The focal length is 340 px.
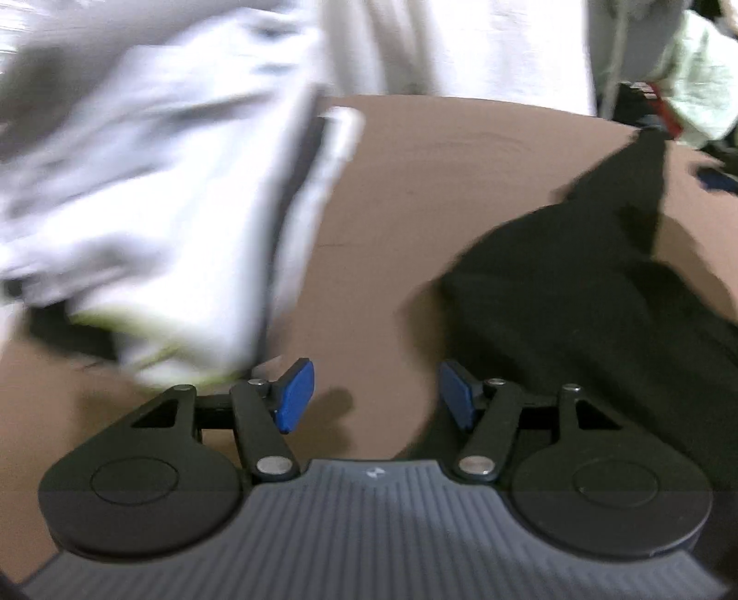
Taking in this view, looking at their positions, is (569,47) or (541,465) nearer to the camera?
(541,465)

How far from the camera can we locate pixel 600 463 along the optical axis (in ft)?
0.180

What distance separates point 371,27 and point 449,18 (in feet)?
0.621

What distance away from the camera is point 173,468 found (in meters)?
0.056

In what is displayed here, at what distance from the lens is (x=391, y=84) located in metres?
0.748

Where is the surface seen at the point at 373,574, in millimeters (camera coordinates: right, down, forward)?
(0, 41, 39)

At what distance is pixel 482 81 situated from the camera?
67.7cm

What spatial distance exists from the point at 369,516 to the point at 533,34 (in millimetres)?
932

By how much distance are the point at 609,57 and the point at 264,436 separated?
1.191 meters

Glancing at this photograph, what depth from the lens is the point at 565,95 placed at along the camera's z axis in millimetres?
663

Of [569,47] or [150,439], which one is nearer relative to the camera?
[150,439]

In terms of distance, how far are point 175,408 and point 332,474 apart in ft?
0.181

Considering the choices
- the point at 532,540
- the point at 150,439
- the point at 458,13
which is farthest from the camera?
the point at 458,13

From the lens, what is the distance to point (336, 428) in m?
0.240

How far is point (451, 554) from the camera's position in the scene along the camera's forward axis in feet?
0.137

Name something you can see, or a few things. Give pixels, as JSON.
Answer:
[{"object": "black fabric garment", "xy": [577, 286]}]

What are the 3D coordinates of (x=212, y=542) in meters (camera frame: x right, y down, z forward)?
(-0.027, 0.040, 0.041)

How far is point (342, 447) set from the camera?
0.760 ft
